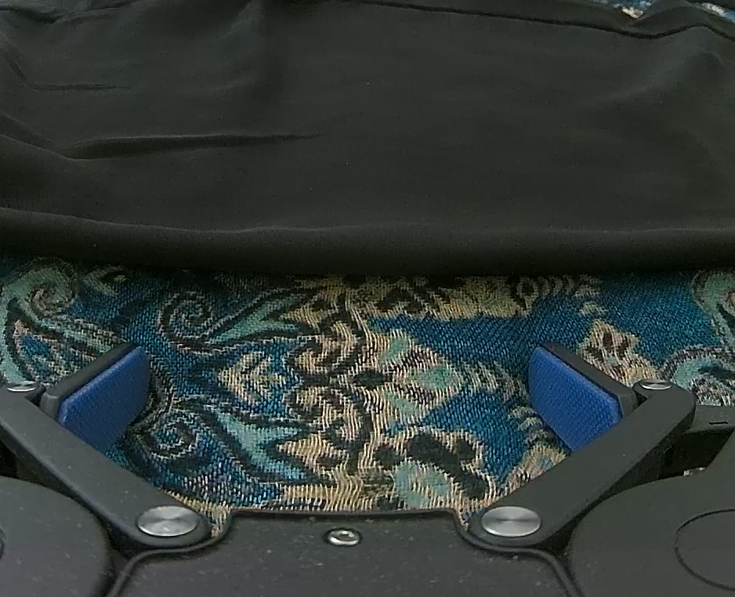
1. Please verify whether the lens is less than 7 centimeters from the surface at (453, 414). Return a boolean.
false
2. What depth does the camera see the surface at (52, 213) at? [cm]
18.5 centimeters
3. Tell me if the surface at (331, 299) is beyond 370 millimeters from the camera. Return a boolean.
false
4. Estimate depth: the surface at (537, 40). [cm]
29.1 centimeters
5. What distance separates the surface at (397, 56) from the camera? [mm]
272 millimeters
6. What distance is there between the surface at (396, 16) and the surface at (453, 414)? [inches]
9.7 inches
